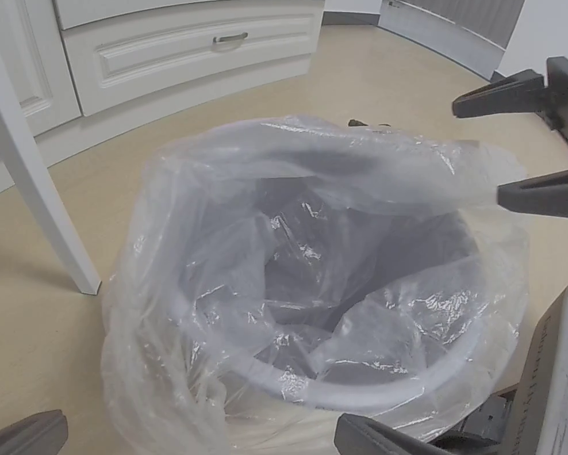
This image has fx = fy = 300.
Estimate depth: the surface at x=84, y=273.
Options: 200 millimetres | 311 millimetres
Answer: 311 millimetres
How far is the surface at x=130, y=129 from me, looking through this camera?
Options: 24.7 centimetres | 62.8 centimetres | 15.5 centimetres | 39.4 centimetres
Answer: 62.8 centimetres
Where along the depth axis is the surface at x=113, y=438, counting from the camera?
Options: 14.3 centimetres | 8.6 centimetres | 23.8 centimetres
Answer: 23.8 centimetres
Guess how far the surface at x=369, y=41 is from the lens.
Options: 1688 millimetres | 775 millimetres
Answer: 1688 millimetres
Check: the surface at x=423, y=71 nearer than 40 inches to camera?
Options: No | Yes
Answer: No
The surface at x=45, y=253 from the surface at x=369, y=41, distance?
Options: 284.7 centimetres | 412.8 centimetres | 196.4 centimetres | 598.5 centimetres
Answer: 196.4 centimetres
